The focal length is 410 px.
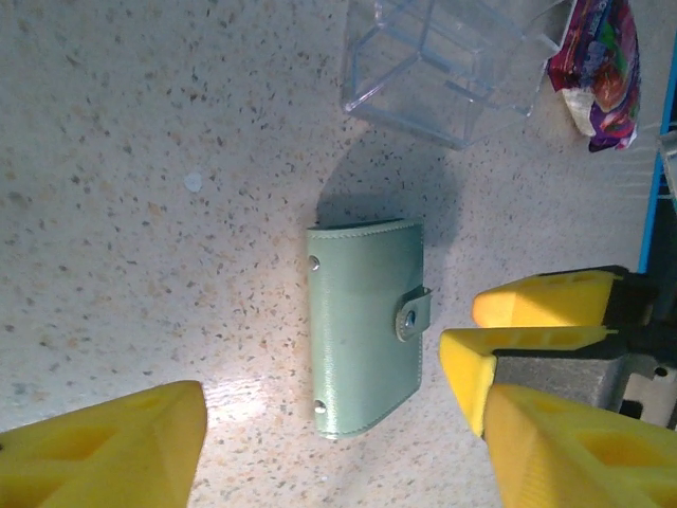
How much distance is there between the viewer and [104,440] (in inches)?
2.77

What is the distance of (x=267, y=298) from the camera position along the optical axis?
190mm

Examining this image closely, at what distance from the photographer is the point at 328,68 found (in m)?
0.196

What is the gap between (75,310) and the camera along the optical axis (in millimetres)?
141

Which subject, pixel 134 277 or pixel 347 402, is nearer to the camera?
pixel 134 277

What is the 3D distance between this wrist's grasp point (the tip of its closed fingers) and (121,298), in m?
0.100

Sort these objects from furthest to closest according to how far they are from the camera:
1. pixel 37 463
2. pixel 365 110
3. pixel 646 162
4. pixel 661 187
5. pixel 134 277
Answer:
pixel 661 187 > pixel 646 162 > pixel 365 110 > pixel 134 277 > pixel 37 463

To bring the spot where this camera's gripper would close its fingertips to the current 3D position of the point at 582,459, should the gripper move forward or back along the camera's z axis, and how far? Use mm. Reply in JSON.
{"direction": "back", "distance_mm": 32}

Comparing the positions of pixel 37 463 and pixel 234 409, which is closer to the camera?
pixel 37 463

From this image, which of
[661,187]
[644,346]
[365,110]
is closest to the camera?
[644,346]

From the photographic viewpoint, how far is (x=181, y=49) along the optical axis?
0.152 metres

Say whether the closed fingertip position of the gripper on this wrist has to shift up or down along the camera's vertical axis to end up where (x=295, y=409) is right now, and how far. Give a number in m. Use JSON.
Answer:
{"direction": "down", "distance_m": 0.045}

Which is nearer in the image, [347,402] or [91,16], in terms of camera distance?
[91,16]

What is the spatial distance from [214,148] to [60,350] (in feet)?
0.301

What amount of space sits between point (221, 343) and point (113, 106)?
10.1 centimetres

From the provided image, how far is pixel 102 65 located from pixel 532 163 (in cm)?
31.4

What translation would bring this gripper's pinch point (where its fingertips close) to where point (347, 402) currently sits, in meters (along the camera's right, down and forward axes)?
(0.003, 0.040, 0.113)

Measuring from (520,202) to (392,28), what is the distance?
7.30 inches

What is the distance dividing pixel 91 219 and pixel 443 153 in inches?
7.92

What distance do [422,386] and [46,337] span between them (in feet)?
0.720

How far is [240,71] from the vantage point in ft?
0.552

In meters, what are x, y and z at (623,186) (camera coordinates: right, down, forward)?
(0.347, -0.081, 0.496)

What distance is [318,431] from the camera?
20.7cm

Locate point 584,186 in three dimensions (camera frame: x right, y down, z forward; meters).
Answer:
(0.252, -0.068, 0.418)

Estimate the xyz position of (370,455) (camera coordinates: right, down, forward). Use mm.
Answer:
(20, 124, 252)

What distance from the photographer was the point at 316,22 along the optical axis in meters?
0.189

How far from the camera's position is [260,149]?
0.179m
